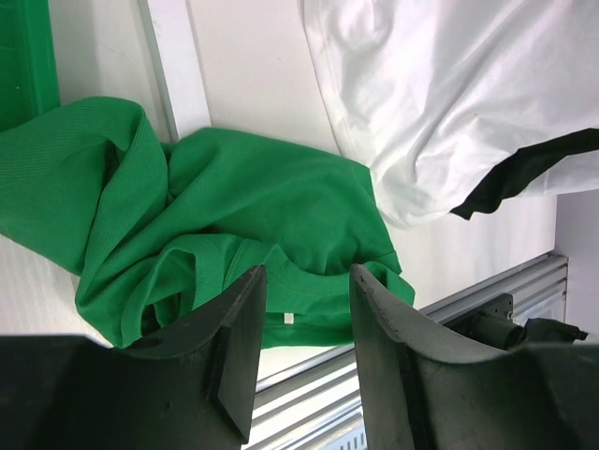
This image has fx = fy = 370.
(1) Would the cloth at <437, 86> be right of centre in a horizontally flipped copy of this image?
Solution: No.
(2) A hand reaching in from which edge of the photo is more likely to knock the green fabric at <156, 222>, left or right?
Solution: Left.
